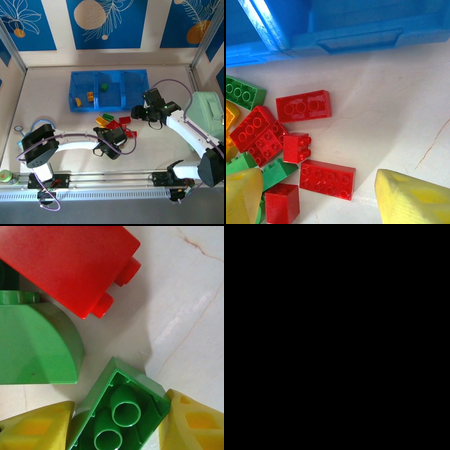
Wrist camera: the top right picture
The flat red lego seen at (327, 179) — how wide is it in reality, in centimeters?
3.5 cm
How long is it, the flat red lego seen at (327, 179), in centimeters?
6.3 cm
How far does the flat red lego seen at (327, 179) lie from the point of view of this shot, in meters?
0.209 m
